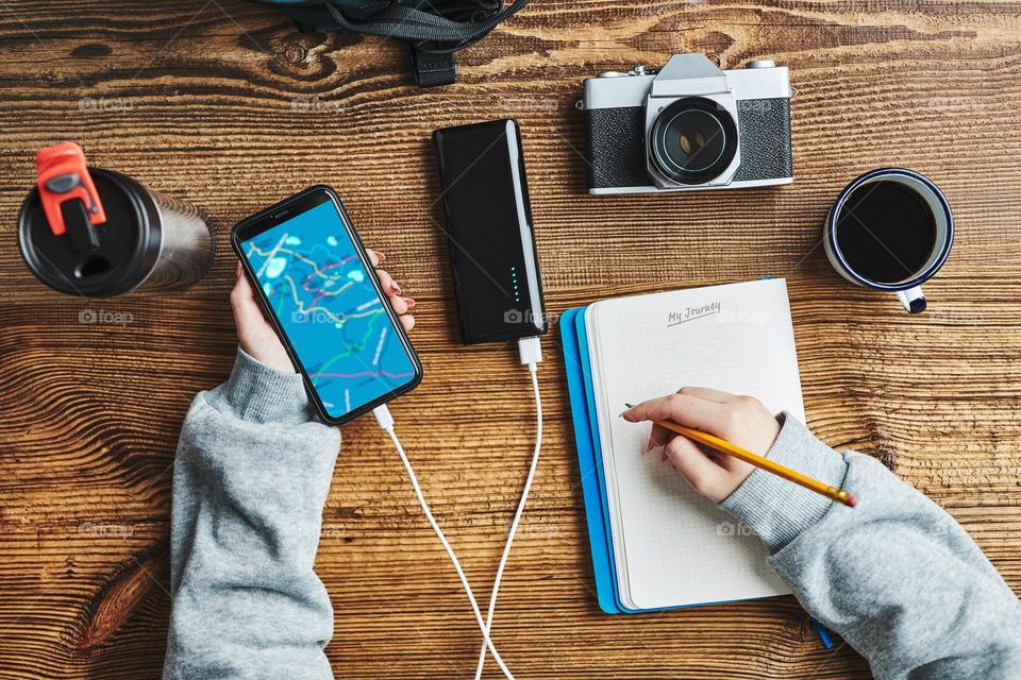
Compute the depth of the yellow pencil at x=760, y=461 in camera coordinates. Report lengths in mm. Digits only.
531
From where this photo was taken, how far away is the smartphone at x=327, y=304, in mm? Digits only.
584
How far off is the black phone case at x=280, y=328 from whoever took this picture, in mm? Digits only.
583
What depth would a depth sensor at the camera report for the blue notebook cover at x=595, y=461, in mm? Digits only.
608
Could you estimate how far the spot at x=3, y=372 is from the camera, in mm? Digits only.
617
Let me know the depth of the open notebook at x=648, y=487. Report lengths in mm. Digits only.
601
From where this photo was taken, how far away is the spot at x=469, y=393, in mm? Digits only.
615
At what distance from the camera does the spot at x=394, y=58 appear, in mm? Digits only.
616
